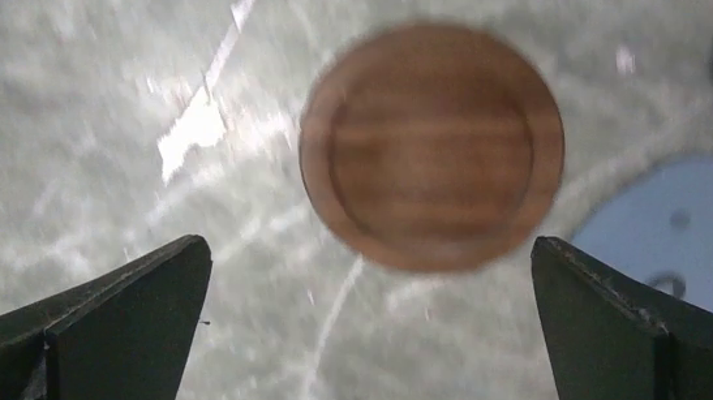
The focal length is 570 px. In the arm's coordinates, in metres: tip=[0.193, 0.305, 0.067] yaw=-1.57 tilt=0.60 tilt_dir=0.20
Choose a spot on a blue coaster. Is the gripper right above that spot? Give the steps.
Blue coaster: at (700, 232)
Going straight down, the gripper lands at: (396, 186)
Error right in the image ≈ 0.106 m
Error up in the image ≈ -0.013 m
Image right, in the arm's axes = (cos(yaw), sin(yaw)) = (cos(-1.57), sin(-1.57)) = (0.001, -1.000)
Image up, in the arm's axes = (-sin(yaw), cos(yaw)) = (1.000, 0.001)
Move = error right × image right + error up × image up = 0.106 × (0.001, -1.000) + (-0.013) × (1.000, 0.001) = (-0.013, -0.106) m
New position = tip + move = (0.193, 0.305) + (-0.013, -0.106) = (0.180, 0.199) m
Distance to move = √((-0.013)² + (-0.106)²) = 0.107 m
Lined up (within 0.02 m)? 0.107 ≥ 0.02, so no
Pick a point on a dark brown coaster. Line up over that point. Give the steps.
Dark brown coaster: at (432, 134)
Going straight down, the gripper lands at: (396, 186)
Error right in the image ≈ 0.012 m
Error up in the image ≈ 0.019 m
Image right, in the arm's axes = (cos(yaw), sin(yaw)) = (cos(-1.57), sin(-1.57)) = (0.001, -1.000)
Image up, in the arm's axes = (-sin(yaw), cos(yaw)) = (1.000, 0.001)
Move = error right × image right + error up × image up = 0.012 × (0.001, -1.000) + 0.019 × (1.000, 0.001) = (0.019, -0.012) m
New position = tip + move = (0.193, 0.305) + (0.019, -0.012) = (0.212, 0.293) m
Distance to move = √(0.019² + (-0.012)²) = 0.022 m
Lined up already (within 0.02 m)? 0.022 ≥ 0.02, so no
